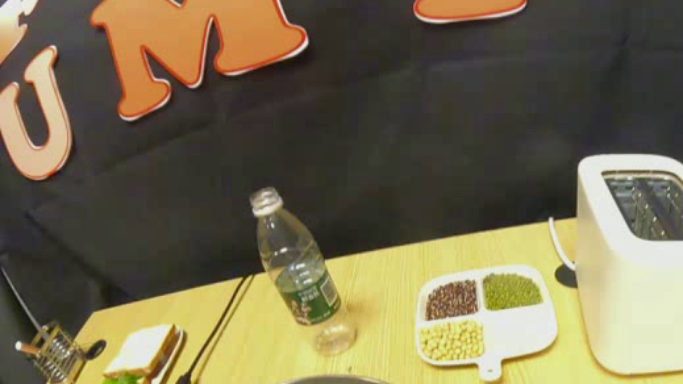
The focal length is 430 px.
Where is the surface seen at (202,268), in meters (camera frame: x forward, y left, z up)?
(0.847, 0.287, -0.155)

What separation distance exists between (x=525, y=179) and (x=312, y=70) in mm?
417

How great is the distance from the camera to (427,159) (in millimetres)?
732

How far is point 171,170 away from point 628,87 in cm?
77.4

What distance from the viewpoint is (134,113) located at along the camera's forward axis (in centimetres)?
71.7

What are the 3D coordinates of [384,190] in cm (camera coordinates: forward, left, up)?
(76.5, -7.6, 0.4)

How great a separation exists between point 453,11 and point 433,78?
13.3 centimetres

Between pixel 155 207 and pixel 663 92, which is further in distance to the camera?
pixel 155 207

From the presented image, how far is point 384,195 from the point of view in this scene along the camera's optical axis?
770 mm

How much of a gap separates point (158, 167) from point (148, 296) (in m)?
0.326

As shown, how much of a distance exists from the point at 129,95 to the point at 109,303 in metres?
0.503

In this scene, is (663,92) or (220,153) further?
(220,153)

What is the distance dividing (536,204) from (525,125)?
0.171 metres

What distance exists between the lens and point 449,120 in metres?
0.699

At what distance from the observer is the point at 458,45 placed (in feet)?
2.095

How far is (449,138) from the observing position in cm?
71.1

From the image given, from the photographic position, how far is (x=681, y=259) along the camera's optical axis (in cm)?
25.2

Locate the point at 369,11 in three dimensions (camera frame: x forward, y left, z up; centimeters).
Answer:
(64.1, -2.0, 33.3)

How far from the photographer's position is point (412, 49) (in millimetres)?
658

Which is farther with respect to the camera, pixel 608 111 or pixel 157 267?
pixel 157 267

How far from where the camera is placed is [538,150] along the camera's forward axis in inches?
26.92
